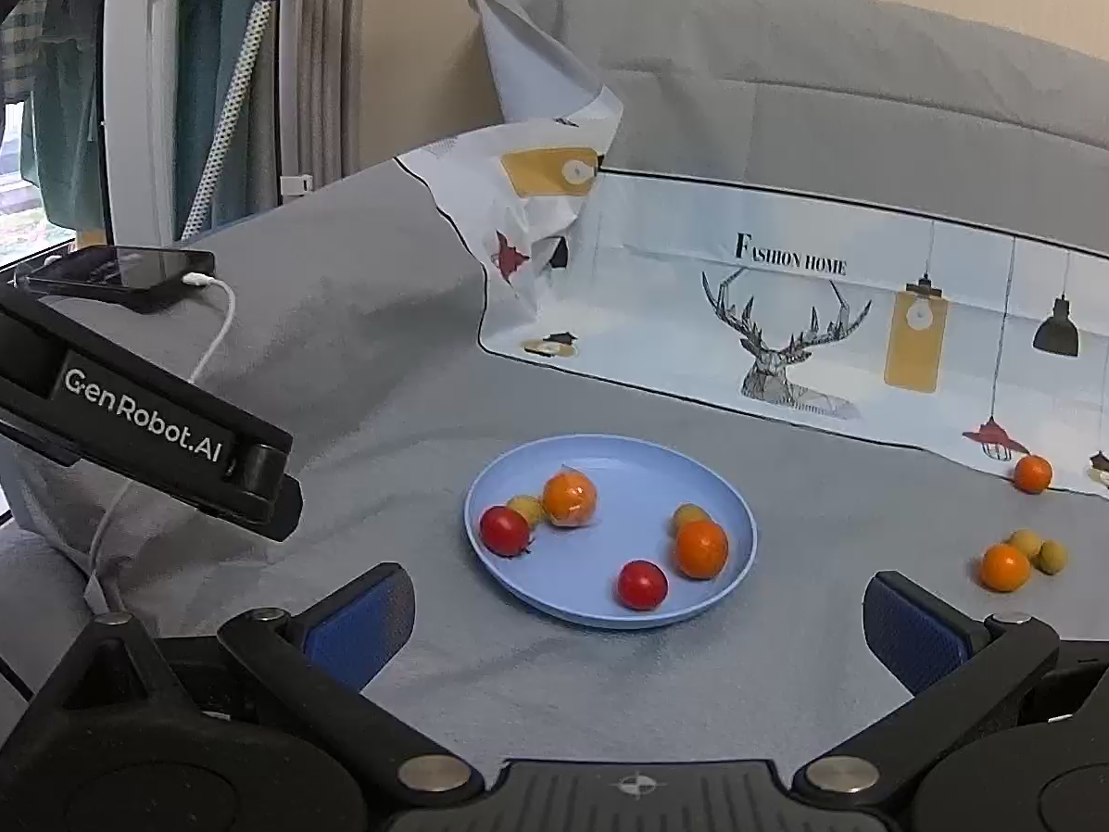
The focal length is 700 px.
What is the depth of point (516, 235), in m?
0.733
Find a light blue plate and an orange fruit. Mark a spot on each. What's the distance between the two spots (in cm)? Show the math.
Light blue plate: pixel (566, 570), depth ≈ 44.1 cm
Orange fruit: pixel (700, 549), depth ≈ 43.8 cm
Offset across the image ≈ 8.8 cm
Depth offset = 44.1 - 43.8 = 0.3 cm
Straight-line distance = sqrt(offset across the image^2 + depth offset^2) = sqrt(8.8^2 + 0.3^2) = 8.8 cm
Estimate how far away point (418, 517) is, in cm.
46.1
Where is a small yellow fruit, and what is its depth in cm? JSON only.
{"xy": [1051, 561], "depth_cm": 47.2}
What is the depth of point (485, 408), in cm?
60.9
